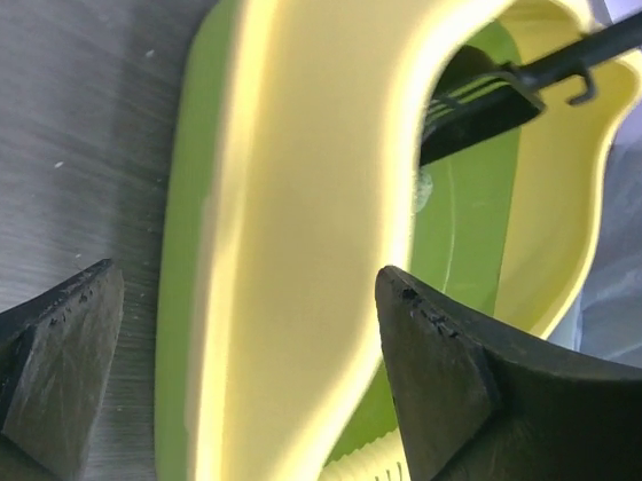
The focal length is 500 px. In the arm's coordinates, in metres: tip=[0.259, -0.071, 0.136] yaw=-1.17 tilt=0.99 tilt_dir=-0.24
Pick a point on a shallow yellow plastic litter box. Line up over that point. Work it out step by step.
Shallow yellow plastic litter box: pixel (328, 40)
Going straight down, the gripper lands at: (79, 219)
Gap right in the image ≈ 0.045 m
Gap up in the image ≈ 0.073 m
Image right, in the arm's axes = (cos(yaw), sin(yaw)) = (cos(-1.17), sin(-1.17)) = (0.390, -0.921)
Image up, in the arm's axes = (-sin(yaw), cos(yaw)) = (0.921, 0.390)
Move = gap right × image right + gap up × image up = 0.045 × (0.390, -0.921) + 0.073 × (0.921, 0.390) = (0.085, -0.013) m
Goal = tip + move = (0.259, -0.071) + (0.085, -0.013) = (0.344, -0.084) m
Distance to move = √(0.085² + (-0.013)²) = 0.086 m
Already lined up (within 0.02 m)? 0.086 ≥ 0.02, so no
